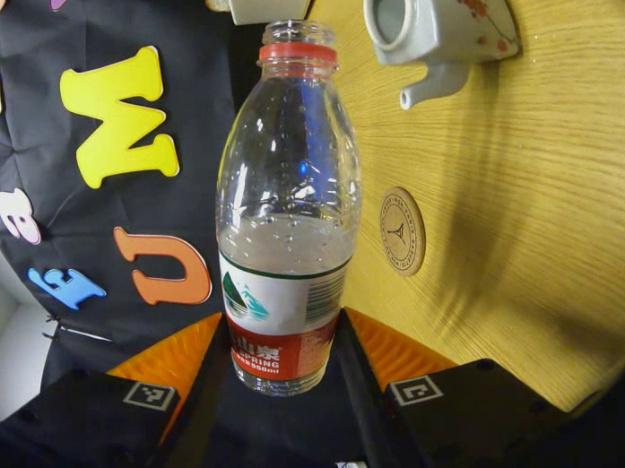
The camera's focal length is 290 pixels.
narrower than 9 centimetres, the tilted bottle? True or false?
true
